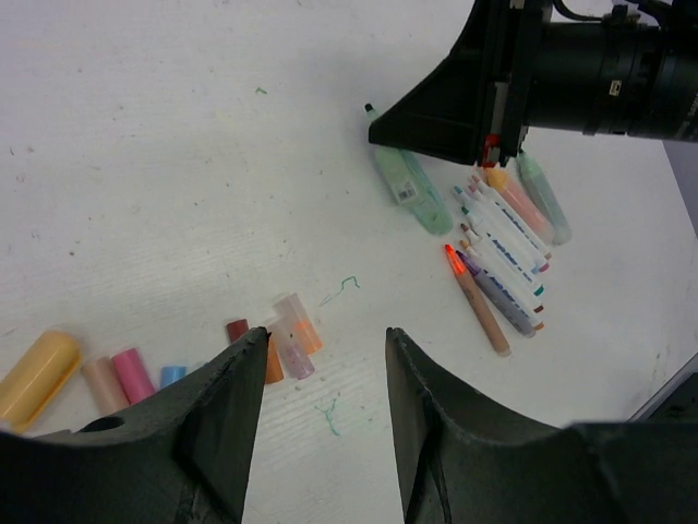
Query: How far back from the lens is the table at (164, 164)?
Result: Maybe 253 mm.
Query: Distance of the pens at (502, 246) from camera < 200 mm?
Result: no
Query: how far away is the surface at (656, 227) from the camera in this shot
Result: 537 mm, roughly.
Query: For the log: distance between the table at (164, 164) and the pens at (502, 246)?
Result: Straight line: 274 mm.
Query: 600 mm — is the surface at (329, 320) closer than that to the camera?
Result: yes
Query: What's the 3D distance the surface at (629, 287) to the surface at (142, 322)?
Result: Around 496 mm, point to point.
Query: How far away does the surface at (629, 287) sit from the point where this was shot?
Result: Its depth is about 480 mm.
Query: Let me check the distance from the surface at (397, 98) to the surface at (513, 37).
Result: Approximately 142 mm.
